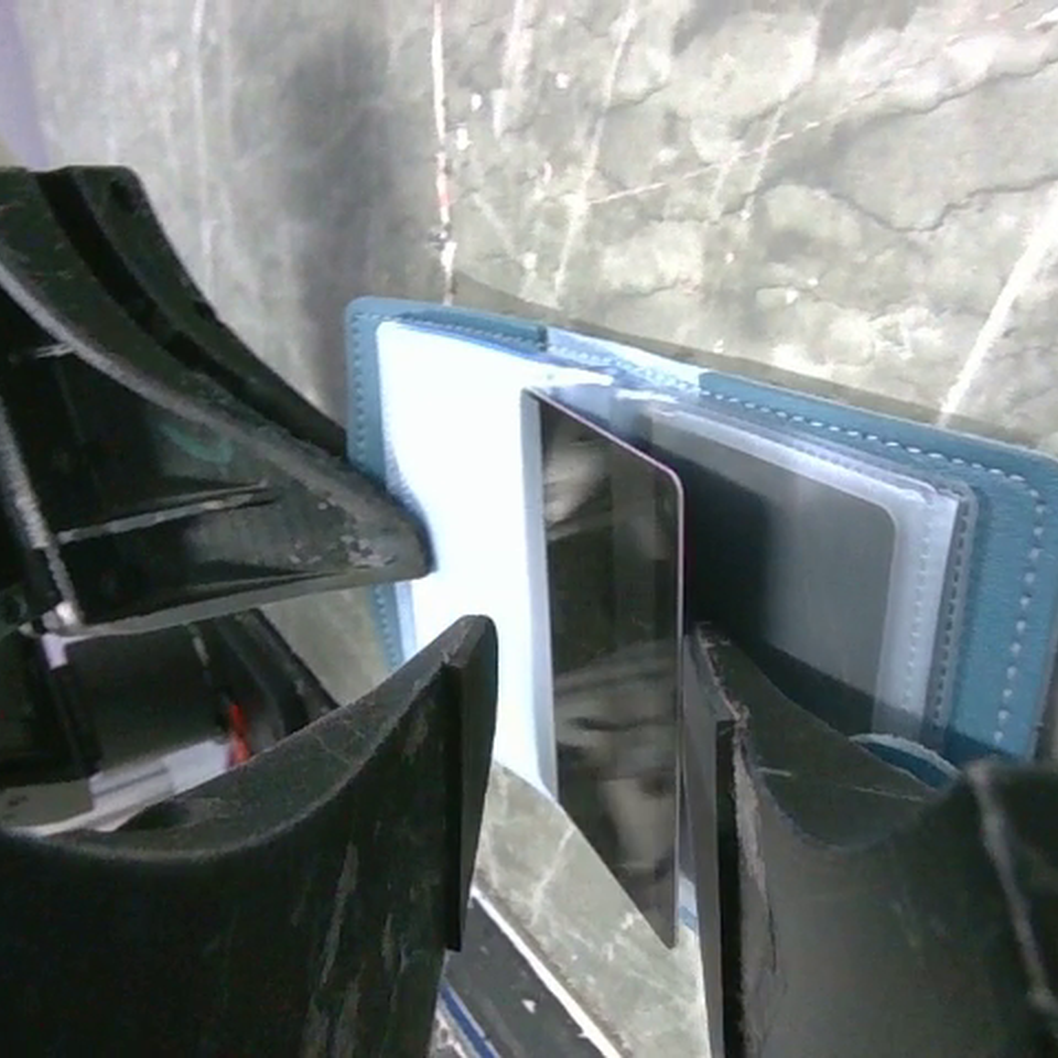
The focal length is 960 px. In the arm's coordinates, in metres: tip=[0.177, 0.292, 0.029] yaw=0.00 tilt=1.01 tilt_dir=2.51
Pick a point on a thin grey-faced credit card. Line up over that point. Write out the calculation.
Thin grey-faced credit card: pixel (611, 490)
Going straight down, the gripper lands at: (644, 625)
Error right in the picture ≈ -0.008 m
Error up in the picture ≈ 0.021 m
Picture right, in the arm's axes = (cos(yaw), sin(yaw)) = (cos(0.00), sin(0.00)) = (1.000, 0.000)
Picture up, in the arm's axes = (-sin(yaw), cos(yaw)) = (0.000, 1.000)
Move = error right × picture right + error up × picture up = -0.008 × (1.000, 0.000) + 0.021 × (0.000, 1.000) = (-0.008, 0.021) m
New position = tip + move = (0.177, 0.292) + (-0.008, 0.021) = (0.169, 0.313) m
Length of the move = √((-0.008)² + 0.021²) = 0.022 m
Already lined up (within 0.02 m)? 0.022 ≥ 0.02, so no
